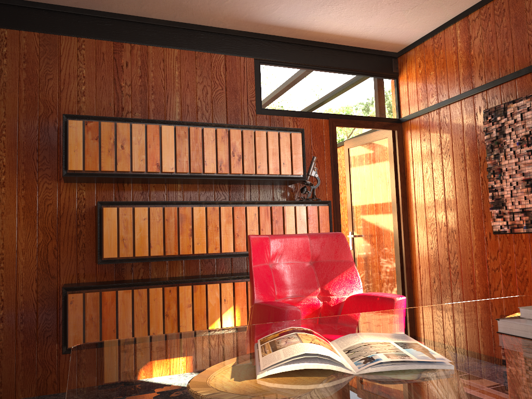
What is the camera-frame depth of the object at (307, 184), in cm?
352.9
